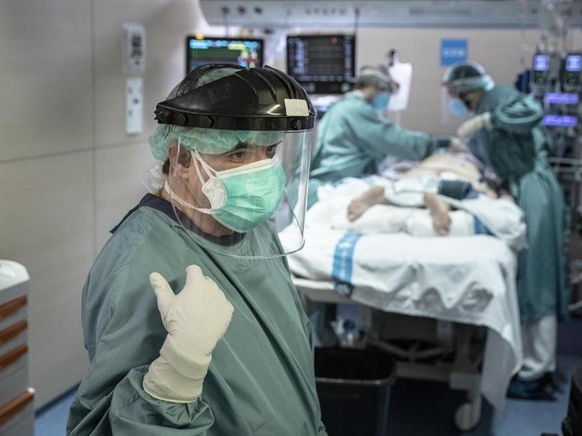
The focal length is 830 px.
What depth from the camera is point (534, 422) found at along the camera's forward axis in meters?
4.07

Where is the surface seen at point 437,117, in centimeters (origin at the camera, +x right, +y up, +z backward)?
(109, 74, -619)

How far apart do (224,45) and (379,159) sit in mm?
1101

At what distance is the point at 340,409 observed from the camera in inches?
120

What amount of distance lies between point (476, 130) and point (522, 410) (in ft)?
5.32

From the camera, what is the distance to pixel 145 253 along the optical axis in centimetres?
157

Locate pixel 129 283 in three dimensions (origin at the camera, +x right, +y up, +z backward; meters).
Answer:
(-0.29, -0.12, -1.52)

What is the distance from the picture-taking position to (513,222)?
12.6ft

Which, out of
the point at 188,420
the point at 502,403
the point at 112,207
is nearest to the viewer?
the point at 188,420

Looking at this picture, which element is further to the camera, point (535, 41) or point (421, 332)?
point (535, 41)

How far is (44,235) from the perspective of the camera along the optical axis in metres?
3.78

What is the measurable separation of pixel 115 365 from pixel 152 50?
3.57 m

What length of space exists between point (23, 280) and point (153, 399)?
1829mm

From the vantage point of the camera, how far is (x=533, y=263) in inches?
176

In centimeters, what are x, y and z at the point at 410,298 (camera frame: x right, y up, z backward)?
(49, -33, -342)

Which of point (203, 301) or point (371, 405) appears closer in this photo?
point (203, 301)

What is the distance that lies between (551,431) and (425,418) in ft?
1.95

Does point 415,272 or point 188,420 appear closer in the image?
point 188,420

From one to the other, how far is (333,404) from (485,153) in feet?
7.73

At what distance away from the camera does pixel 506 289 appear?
11.4 ft

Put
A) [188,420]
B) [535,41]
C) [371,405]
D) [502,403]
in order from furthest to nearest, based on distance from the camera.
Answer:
[535,41], [502,403], [371,405], [188,420]

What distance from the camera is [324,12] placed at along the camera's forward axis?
194 inches

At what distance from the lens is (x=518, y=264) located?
14.8ft
